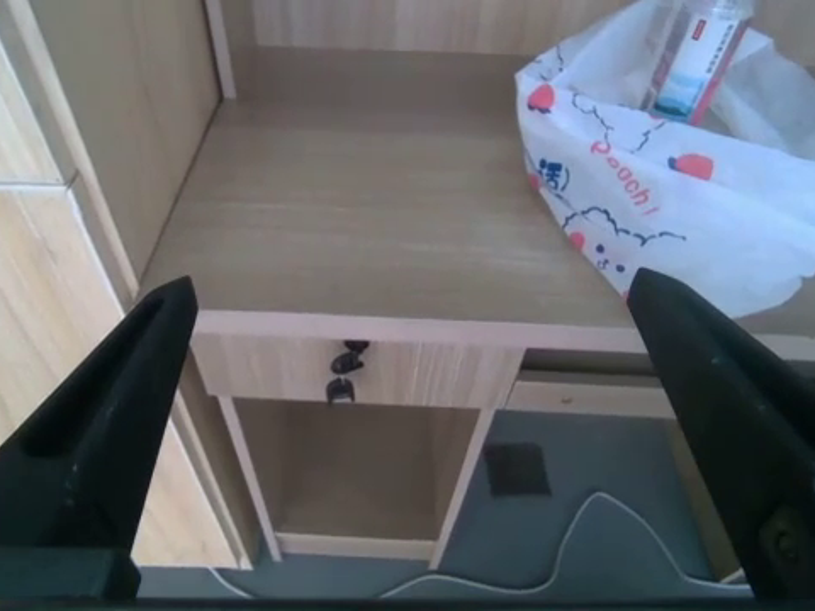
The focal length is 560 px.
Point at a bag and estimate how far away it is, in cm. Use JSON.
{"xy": [681, 201], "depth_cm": 39.8}
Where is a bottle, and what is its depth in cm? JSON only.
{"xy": [695, 61], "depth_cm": 34.3}
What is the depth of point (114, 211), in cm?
39.3
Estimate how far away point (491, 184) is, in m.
0.534
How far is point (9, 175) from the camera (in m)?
0.344
